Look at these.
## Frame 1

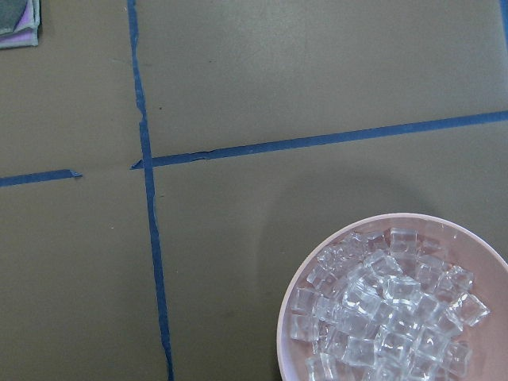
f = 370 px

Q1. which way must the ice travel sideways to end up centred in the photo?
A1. left

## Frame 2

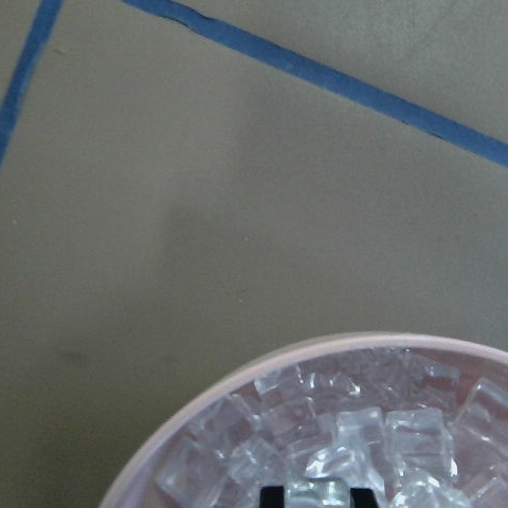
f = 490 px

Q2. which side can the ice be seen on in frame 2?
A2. right

